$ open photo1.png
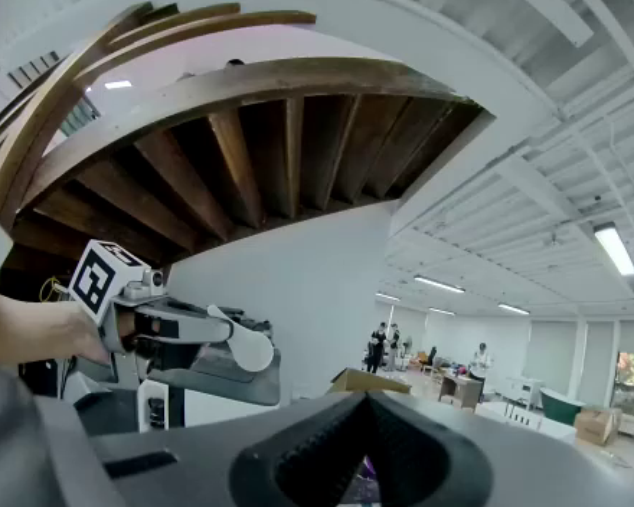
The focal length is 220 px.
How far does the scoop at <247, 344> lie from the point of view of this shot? around 25 cm
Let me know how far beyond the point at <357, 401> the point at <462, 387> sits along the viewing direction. around 319 cm
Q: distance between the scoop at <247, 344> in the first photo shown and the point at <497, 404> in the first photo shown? around 427 cm
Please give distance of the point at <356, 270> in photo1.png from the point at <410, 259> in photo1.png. around 238 cm
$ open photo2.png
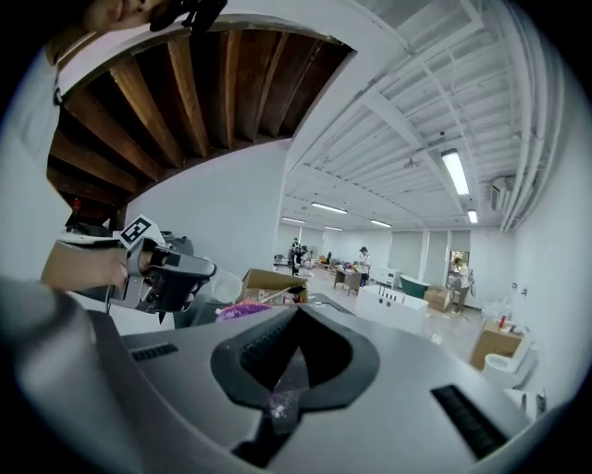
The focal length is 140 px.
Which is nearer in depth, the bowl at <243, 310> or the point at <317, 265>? the bowl at <243, 310>
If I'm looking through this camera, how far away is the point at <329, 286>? around 480 cm
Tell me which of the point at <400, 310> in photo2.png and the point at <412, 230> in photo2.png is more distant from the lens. the point at <412, 230> in photo2.png
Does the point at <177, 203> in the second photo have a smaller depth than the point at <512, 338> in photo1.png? yep
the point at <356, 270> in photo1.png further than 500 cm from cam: nope
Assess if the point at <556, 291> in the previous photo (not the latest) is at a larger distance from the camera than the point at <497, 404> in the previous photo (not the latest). yep
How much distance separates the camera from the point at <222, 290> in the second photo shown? around 20 cm
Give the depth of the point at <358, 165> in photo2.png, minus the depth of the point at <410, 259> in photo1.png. -173 cm
